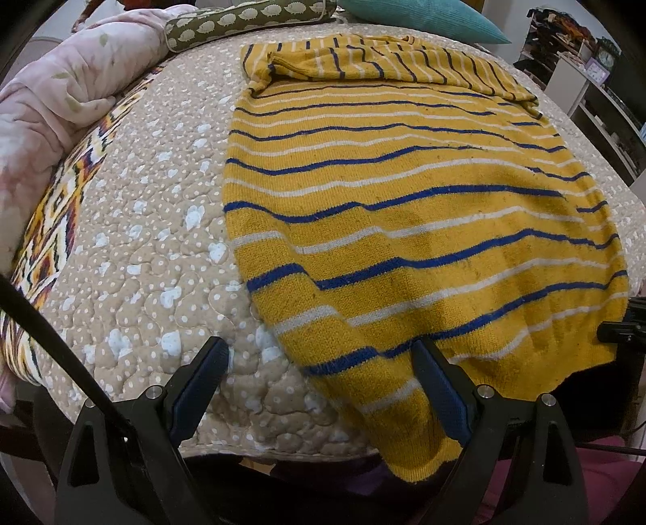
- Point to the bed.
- x=161, y=250
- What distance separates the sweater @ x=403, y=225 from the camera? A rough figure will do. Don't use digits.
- Thirteen centimetres
